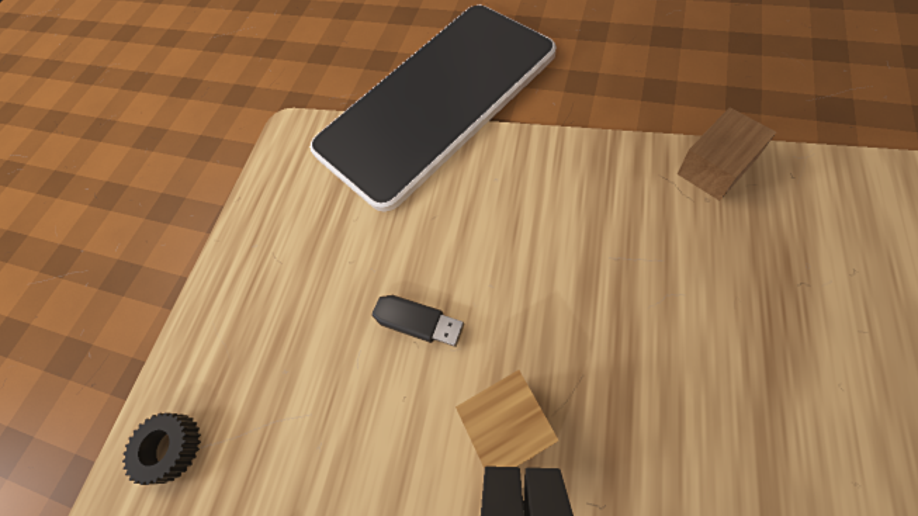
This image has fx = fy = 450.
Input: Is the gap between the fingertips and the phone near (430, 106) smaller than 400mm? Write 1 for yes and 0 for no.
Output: 1
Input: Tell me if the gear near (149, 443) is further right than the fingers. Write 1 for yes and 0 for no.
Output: 0
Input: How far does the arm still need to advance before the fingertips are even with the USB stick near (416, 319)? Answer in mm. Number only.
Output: 115
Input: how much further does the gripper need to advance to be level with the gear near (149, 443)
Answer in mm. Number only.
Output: 92
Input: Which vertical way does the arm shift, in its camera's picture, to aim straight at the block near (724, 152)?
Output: up
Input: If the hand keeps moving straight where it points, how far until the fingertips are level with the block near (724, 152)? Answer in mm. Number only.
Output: 140
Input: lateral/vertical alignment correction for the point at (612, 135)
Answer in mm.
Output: 65 right, 71 up
